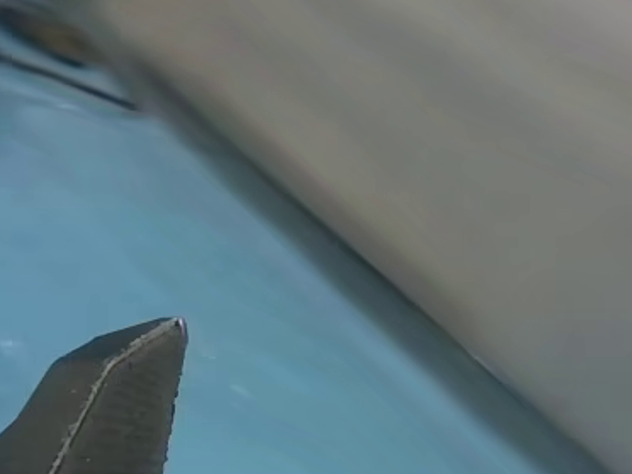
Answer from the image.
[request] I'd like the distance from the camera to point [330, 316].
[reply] 49.1 cm.
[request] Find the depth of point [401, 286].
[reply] 63.5 cm.
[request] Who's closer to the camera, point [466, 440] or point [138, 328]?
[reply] Point [138, 328].
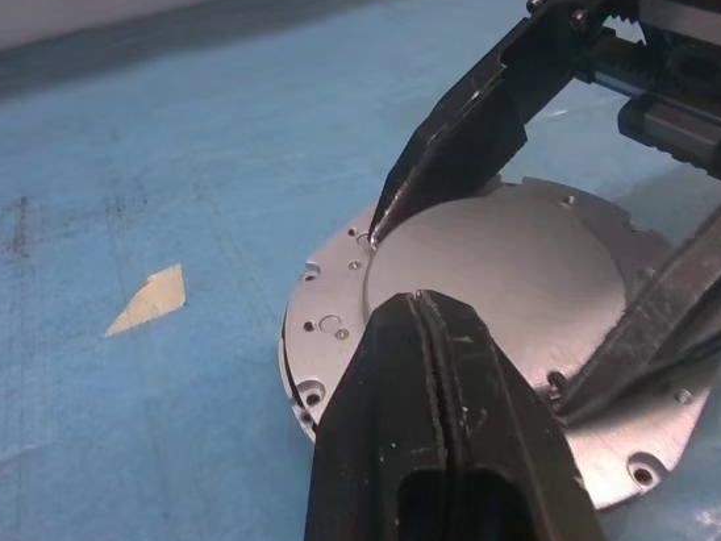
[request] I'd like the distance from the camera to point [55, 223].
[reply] 22.8 cm.
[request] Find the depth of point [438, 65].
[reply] 30.3 cm.
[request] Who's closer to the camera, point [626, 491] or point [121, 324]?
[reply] Point [626, 491].
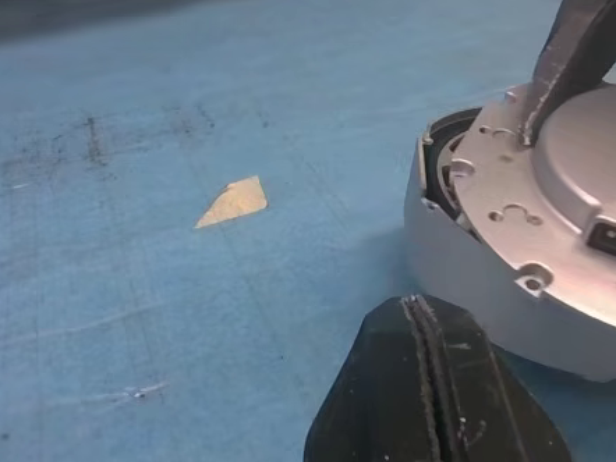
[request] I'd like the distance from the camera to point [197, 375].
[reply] 15.0 cm.
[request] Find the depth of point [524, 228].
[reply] 11.5 cm.
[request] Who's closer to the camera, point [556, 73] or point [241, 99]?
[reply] Point [556, 73].
